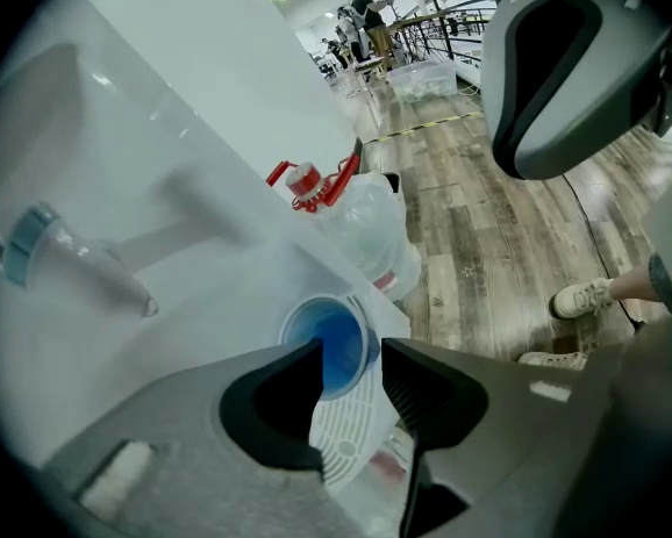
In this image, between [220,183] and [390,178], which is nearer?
[220,183]

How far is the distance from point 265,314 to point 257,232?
61 mm

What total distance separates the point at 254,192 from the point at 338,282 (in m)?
0.12

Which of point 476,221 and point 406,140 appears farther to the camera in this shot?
point 406,140

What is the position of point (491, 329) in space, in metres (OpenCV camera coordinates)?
(0.485, 0.203, 0.426)

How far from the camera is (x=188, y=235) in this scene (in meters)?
0.09

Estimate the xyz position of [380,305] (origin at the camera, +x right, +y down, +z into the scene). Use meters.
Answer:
(0.076, 0.063, 0.292)

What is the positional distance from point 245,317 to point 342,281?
0.347ft

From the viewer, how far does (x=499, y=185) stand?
1.761 ft

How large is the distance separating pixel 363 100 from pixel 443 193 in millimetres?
2088

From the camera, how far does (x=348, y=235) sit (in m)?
0.33

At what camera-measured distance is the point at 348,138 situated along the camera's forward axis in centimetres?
96.9

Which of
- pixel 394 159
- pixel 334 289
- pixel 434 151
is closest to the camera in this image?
pixel 334 289

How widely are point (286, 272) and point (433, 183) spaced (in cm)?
89.2

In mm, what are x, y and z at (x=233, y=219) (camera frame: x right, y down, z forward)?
(-65, -30, 99)

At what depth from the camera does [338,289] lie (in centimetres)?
19.8

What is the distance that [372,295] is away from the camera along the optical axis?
0.26m

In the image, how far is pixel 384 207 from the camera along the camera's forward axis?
34.5cm

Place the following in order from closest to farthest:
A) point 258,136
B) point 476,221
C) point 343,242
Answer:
point 343,242, point 258,136, point 476,221

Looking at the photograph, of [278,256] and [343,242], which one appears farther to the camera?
[343,242]

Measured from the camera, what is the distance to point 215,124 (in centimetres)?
28.4

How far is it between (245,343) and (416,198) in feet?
2.87

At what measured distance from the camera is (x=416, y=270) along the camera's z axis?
574mm
